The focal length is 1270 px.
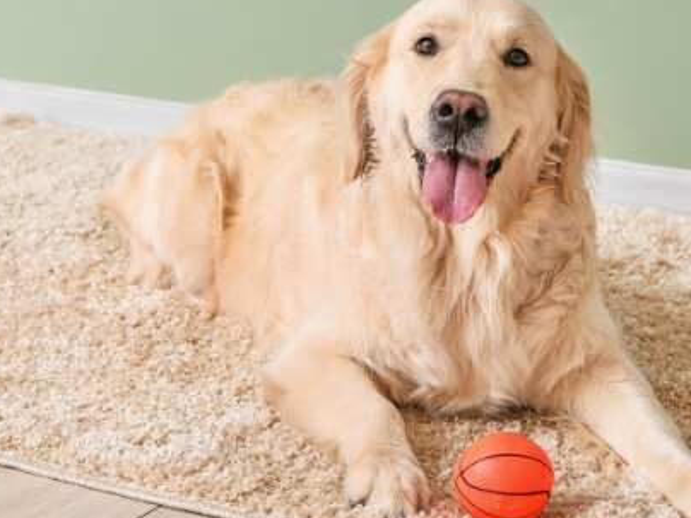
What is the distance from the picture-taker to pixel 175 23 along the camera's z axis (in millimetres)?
4740

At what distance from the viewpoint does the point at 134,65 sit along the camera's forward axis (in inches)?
193

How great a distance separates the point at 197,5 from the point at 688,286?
225 centimetres

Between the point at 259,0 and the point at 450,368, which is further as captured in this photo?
the point at 259,0

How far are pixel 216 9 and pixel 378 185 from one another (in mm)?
2382

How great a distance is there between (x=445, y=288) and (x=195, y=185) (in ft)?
3.41

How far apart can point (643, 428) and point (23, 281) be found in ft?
5.58

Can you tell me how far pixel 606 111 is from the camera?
155 inches

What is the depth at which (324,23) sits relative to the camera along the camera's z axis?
4.37 m

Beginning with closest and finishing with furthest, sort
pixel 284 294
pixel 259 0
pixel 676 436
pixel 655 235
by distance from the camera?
1. pixel 676 436
2. pixel 284 294
3. pixel 655 235
4. pixel 259 0

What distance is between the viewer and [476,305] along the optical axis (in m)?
2.38

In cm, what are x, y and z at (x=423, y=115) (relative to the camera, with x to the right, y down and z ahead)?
(14, -25, 224)

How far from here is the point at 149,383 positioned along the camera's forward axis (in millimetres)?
2572

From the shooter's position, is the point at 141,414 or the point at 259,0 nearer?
the point at 141,414

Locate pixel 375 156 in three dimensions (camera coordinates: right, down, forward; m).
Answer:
(0.06, -0.20, 2.48)

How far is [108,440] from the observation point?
229cm

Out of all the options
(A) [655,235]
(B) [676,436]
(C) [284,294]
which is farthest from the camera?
(A) [655,235]

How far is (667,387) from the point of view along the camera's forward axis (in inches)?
101

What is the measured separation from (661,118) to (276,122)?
131 cm

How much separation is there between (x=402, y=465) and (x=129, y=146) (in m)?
2.95

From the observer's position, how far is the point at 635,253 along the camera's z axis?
11.5ft

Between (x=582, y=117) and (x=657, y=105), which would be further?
(x=657, y=105)

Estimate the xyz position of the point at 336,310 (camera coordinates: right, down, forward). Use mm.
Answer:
(-19, 102, 2518)
